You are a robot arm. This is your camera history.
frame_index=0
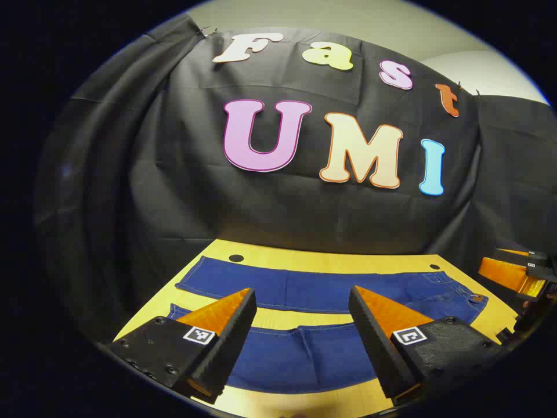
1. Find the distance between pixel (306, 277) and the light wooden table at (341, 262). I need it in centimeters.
20.8
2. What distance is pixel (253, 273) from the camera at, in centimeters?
53.2
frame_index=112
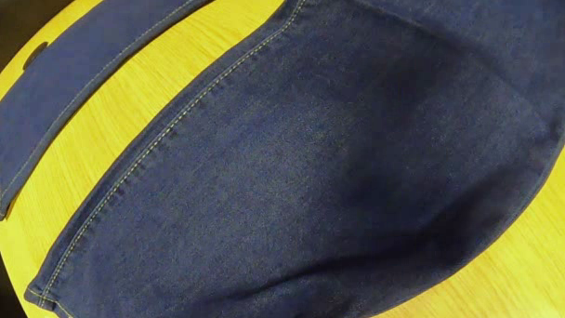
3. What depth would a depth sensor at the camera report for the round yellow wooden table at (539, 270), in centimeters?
10.1
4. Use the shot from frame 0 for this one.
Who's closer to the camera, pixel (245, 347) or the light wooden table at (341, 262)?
pixel (245, 347)
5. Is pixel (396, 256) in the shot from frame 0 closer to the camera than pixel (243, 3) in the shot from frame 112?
no
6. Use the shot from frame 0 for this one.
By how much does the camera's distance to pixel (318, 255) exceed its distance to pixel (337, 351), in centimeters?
48.0
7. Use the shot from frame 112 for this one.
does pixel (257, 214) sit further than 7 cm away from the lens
yes
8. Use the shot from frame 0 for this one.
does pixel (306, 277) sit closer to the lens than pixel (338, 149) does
yes
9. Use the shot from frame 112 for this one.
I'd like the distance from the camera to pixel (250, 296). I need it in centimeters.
12.7
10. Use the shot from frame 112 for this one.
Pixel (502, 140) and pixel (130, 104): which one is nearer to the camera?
pixel (502, 140)
